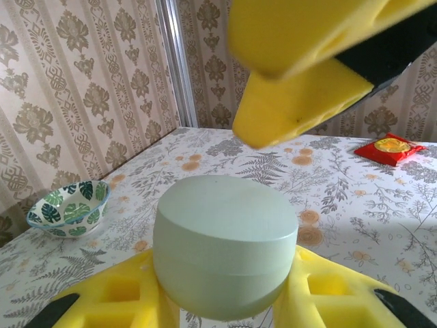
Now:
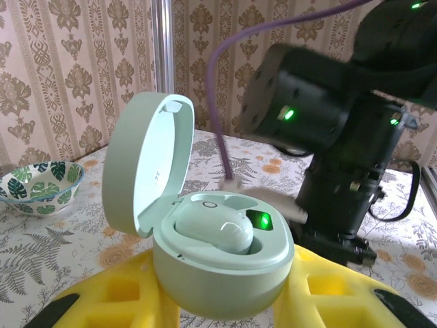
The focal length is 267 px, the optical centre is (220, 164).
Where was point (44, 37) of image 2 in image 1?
[57, 62]
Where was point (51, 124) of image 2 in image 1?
[76, 145]
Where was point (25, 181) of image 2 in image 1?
[57, 205]
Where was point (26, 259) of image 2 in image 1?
[63, 282]
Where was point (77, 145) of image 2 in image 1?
[104, 162]
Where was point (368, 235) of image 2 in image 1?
[424, 223]
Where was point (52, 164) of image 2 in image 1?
[80, 185]
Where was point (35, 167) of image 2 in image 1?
[64, 189]
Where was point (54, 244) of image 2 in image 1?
[89, 265]
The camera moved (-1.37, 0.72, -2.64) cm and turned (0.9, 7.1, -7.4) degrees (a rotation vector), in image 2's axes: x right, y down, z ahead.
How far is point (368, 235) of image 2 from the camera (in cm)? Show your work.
Same point in image 1: (424, 223)
Lens distortion: small
With the camera's turn undone = (424, 223) rotated by (-0.9, -7.1, 7.4) degrees = (368, 244)
Parallax in y = 244 - 235 = 9 px, too small to triangulate
Depth by eye ≈ 41.5 cm
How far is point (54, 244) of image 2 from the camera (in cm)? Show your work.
Same point in image 1: (89, 265)
Lens distortion: small
With the camera's turn undone = (89, 265) rotated by (-0.9, -7.1, 7.4) degrees = (31, 256)
Parallax in x = 31 - 54 = -23 px
Pixels from centre = 31 - 220 = -189 px
Depth = (focal length × move right - pixels from centre × move ahead) / parallax = (267 × (-1.37) - (-189) × (-2.64)) / (-23) = (-365.79 - 498.96) / (-23) = -864.75 / (-23) = 37.6 cm
